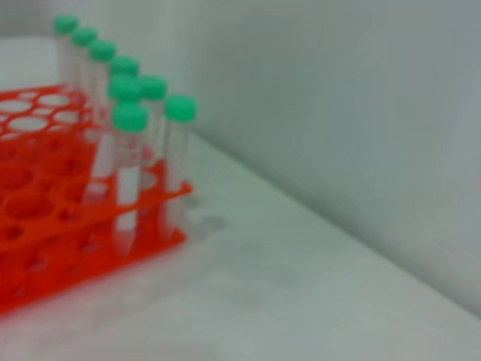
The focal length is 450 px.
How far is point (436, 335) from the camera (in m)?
0.333
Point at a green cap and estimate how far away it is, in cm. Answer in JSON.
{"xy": [131, 116], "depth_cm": 27.1}
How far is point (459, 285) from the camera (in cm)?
37.0
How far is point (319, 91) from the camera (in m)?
0.405
